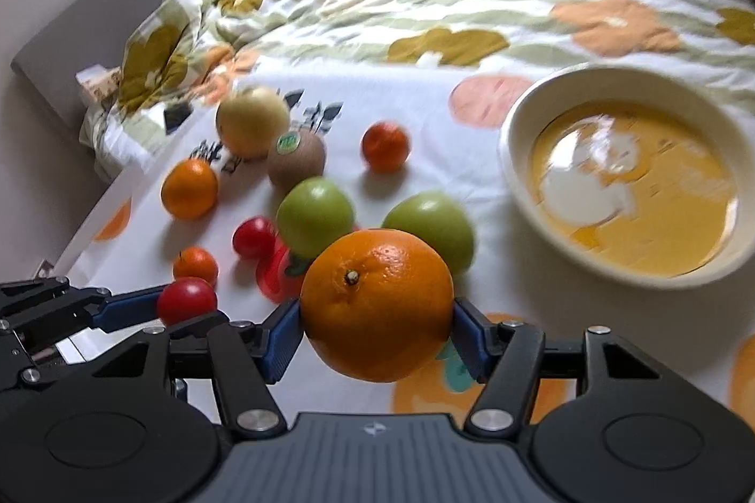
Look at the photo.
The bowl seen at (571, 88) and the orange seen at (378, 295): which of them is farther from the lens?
the bowl
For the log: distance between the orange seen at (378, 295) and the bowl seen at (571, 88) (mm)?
about 258 millimeters
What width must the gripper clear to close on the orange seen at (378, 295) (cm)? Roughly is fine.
about 5 centimeters
